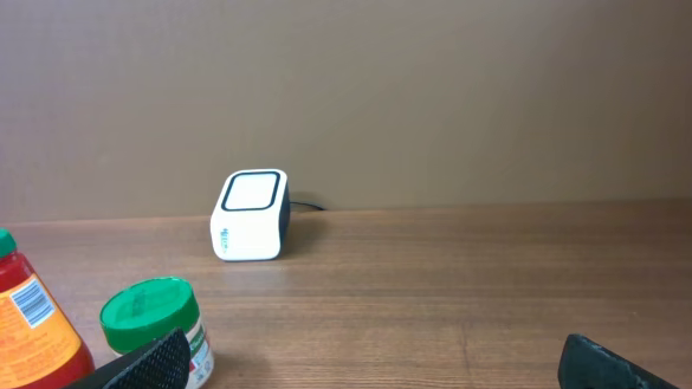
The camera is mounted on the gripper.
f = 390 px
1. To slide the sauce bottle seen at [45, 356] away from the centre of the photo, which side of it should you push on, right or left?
Right
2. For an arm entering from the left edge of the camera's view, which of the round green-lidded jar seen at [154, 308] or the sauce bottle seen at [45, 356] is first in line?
The sauce bottle
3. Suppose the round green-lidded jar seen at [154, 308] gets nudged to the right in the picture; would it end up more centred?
Yes
